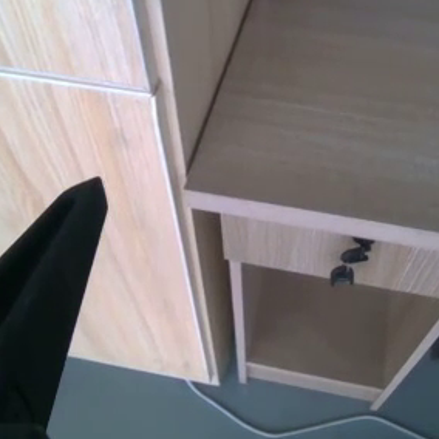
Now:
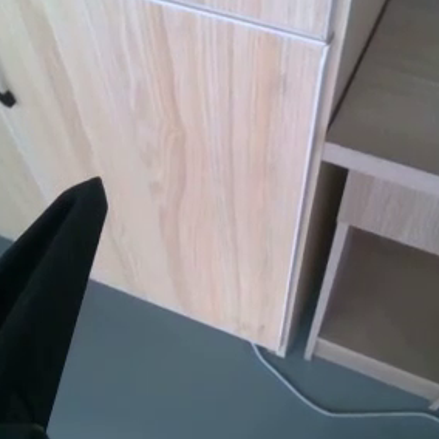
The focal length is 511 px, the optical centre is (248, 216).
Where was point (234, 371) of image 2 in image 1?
[169, 411]
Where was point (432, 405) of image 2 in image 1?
[372, 406]
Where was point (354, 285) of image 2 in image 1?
[277, 300]
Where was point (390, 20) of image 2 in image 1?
[247, 42]
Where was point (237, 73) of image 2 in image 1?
[72, 132]
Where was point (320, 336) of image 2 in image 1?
[249, 360]
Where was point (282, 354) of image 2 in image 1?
[216, 383]
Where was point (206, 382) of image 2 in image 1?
[141, 428]
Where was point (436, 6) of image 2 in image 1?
[294, 20]
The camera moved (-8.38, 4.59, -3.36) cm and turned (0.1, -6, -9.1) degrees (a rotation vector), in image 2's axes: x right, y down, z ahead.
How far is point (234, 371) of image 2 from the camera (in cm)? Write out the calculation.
Same point in image 1: (169, 411)
Lens distortion: small
With the camera's turn undone = (169, 411) rotated by (-0.1, 6, 9.1) degrees = (193, 399)
Parallax in x = 193 - 234 = -41 px
Pixels from centre = 193 - 248 = -55 px
Depth = (focal length * move right - pixels from centre * move ahead) / parallax = (511 * (-8.38) - (-55) * (-3.36)) / (-41) = (-4282.18 - 184.8) / (-41) = -4466.98 / (-41) = 109.0 cm
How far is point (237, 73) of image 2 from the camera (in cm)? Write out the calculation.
Same point in image 1: (72, 132)
Lens distortion: small
With the camera's turn undone = (72, 132) rotated by (-0.1, 6, 9.1) degrees = (145, 113)
Parallax in x = 145 - 237 = -92 px
Pixels from centre = 145 - 248 = -103 px
Depth = (focal length * move right - pixels from centre * move ahead) / parallax = (511 * (-8.38) - (-103) * (-3.36)) / (-92) = (-4282.18 - 346.08) / (-92) = -4628.26 / (-92) = 50.3 cm
